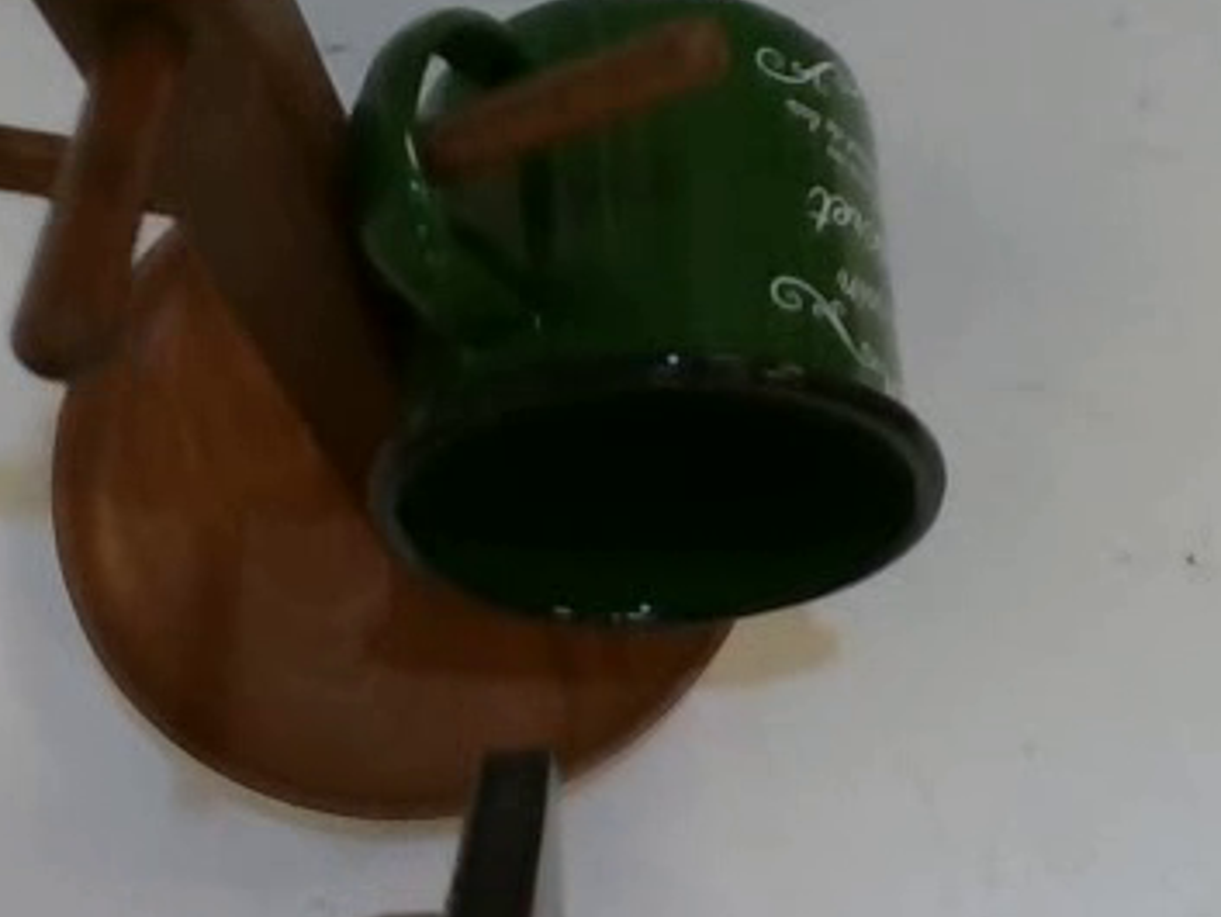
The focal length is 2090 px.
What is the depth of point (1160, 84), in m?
0.460
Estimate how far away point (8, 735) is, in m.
0.435
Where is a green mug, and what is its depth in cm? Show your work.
Position in the image: (655, 430)
Edge pixels: (414, 318), (887, 293)
Apparent size = √((887 − 414)² + (318 − 293)²) = 474 px
Physical size ≈ 7.5 cm
Depth = focal length × physical size ÷ apparent size = 2090 × 7.5 ÷ 474 = 33.1 cm
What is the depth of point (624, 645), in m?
0.414
